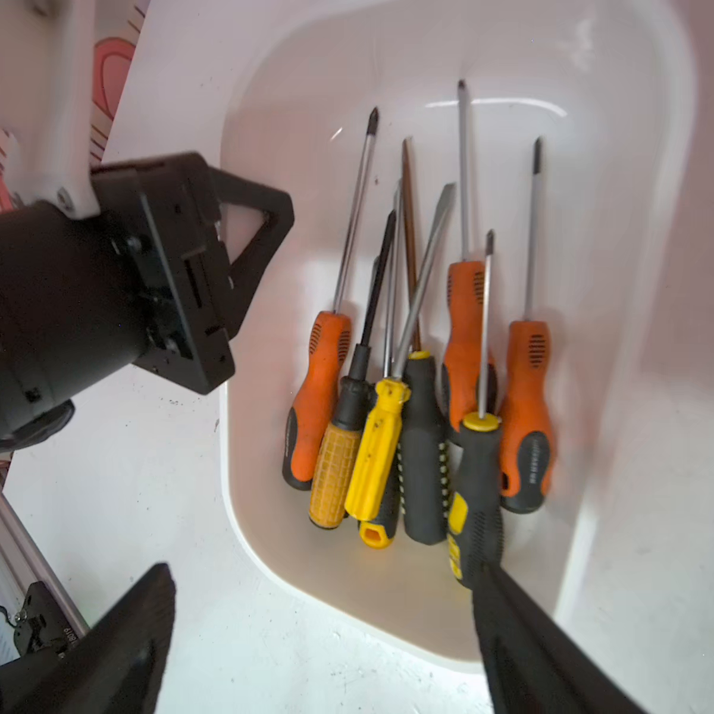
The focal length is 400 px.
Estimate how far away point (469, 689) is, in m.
0.216
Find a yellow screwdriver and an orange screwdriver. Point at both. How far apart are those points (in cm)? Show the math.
Yellow screwdriver: at (384, 420), depth ≈ 20.7 cm
Orange screwdriver: at (329, 343), depth ≈ 23.4 cm
Gap in the image plane ≈ 4.8 cm
Depth gap = 23.4 - 20.7 = 2.7 cm
Total distance = sqrt(gap in the image plane^2 + depth gap^2) = sqrt(4.8^2 + 2.7^2) = 5.5 cm
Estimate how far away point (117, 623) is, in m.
0.073
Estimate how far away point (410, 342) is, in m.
0.232
